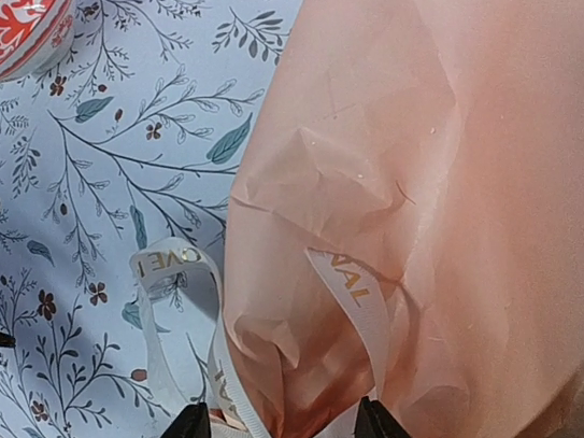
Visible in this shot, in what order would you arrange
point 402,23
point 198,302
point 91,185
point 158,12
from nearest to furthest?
point 402,23 → point 198,302 → point 91,185 → point 158,12

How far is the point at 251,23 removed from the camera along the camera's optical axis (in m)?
0.214

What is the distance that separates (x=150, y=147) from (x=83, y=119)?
65 millimetres

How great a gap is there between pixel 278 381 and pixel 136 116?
6.98 inches

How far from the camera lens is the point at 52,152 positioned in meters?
0.217

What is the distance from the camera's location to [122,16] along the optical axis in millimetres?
233

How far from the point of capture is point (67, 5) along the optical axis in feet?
0.617

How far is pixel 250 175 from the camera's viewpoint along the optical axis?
142 millimetres

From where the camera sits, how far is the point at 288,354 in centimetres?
13.0

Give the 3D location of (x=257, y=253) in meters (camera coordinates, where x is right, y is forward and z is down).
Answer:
(-0.013, 0.133, 0.013)

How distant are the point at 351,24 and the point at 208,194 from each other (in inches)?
4.46

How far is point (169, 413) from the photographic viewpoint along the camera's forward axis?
17.4cm

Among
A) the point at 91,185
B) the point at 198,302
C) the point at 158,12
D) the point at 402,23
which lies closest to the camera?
the point at 402,23

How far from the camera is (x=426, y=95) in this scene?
0.138 meters

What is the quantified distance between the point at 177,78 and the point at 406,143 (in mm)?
149

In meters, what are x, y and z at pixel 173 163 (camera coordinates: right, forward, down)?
(-0.068, 0.201, -0.032)

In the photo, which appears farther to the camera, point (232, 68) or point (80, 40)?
point (80, 40)

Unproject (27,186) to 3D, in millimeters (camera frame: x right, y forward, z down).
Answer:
(-189, 215, -25)

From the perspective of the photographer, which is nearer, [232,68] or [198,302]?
[198,302]

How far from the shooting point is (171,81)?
0.213m

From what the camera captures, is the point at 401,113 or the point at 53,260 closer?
the point at 401,113

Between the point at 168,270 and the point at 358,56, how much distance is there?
0.142 metres

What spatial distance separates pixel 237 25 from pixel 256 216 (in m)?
0.149
